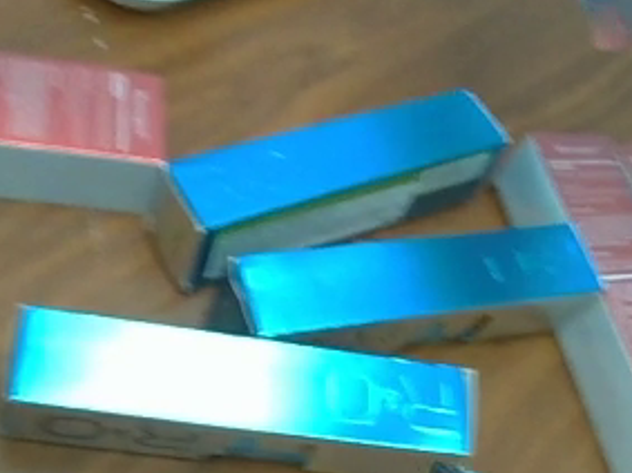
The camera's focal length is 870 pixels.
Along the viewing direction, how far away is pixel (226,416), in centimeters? approximately 32.9 centimetres
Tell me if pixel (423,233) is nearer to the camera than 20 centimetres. no
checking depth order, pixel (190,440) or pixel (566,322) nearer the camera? pixel (190,440)
